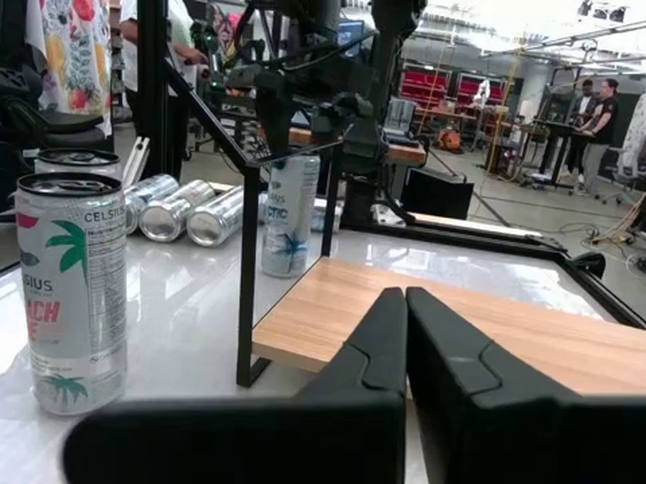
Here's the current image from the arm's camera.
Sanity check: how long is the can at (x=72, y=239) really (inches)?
About 6.4 inches.

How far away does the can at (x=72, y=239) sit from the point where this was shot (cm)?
I'd say 25.2 centimetres.

